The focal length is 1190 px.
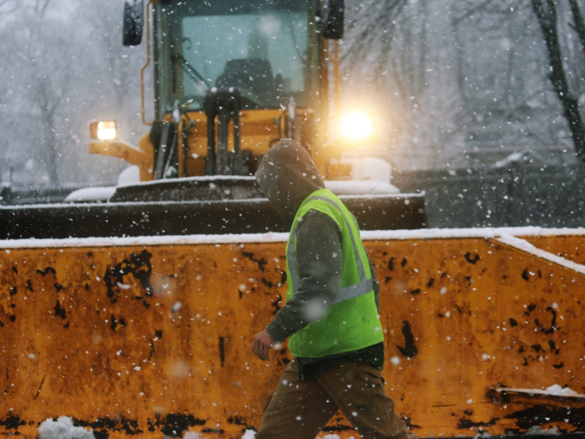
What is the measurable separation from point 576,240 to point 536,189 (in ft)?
52.4

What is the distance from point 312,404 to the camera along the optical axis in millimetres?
4675

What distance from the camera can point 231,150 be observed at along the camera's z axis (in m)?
11.5

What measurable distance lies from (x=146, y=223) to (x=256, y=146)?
3077 millimetres

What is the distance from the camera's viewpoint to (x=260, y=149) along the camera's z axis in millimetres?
11769

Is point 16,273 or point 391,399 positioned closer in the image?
point 391,399

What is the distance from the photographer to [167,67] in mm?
11566

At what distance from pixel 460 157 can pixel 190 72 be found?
44780 millimetres

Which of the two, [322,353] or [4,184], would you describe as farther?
[4,184]

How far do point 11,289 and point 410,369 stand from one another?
2.07m

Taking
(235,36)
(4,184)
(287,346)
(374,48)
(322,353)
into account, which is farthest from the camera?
(4,184)

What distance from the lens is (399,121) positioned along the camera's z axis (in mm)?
43030

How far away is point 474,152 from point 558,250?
52.2 m

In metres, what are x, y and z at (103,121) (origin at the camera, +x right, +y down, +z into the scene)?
(-1.85, -0.96, 11.67)

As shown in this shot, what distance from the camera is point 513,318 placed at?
19.4 ft

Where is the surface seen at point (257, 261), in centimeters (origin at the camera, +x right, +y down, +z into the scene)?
(-18, 21, 596)

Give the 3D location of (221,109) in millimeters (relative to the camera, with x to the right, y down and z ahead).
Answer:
(-621, -962, 10412)

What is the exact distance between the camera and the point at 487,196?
72.7ft

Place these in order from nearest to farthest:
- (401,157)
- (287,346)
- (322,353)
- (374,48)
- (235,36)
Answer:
(322,353)
(287,346)
(235,36)
(374,48)
(401,157)

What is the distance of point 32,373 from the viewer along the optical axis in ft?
19.8

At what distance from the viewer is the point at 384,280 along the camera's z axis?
19.5 ft

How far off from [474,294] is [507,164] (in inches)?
672

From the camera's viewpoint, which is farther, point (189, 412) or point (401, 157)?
point (401, 157)
